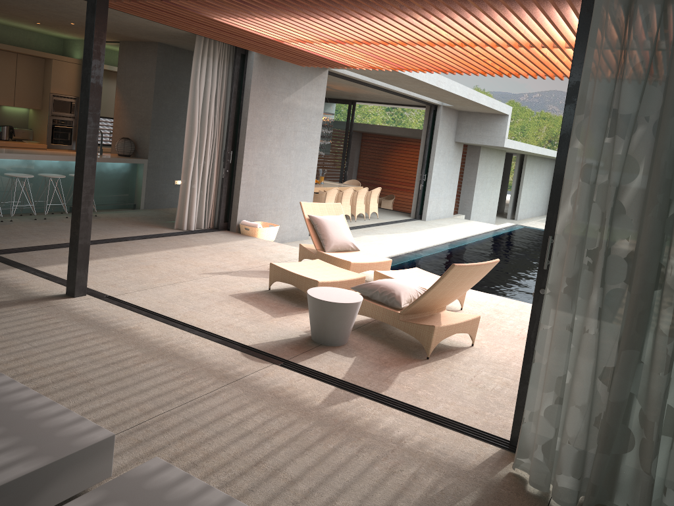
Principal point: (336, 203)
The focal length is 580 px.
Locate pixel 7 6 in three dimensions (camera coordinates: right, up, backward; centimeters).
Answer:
(-470, 281, -829)

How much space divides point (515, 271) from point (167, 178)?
21.8 feet

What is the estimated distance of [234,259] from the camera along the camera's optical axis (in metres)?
7.48

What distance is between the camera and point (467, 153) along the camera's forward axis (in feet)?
65.9

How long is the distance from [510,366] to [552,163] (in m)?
28.4

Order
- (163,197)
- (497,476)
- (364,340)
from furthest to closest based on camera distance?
(163,197), (364,340), (497,476)

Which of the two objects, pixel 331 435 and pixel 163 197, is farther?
pixel 163 197

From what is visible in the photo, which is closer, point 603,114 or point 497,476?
point 603,114

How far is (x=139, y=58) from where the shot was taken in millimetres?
10370

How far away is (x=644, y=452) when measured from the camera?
2.72 metres

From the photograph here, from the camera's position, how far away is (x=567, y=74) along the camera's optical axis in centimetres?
701

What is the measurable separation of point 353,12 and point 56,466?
413cm

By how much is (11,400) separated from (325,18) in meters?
4.04

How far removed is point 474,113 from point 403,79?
6.61 meters

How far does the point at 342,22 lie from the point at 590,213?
349 cm

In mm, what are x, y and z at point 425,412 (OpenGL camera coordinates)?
(567, -1335, -3726)

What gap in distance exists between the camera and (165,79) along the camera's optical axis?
34.1ft

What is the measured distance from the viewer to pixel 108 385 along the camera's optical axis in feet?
11.7

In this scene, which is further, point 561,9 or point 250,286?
point 250,286

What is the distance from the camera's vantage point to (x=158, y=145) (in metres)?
10.5

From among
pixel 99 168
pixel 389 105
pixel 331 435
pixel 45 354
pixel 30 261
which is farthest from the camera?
pixel 389 105

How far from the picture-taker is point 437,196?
17.0 meters

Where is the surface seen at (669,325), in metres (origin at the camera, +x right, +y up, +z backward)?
(1.50, -0.55, -2.63)
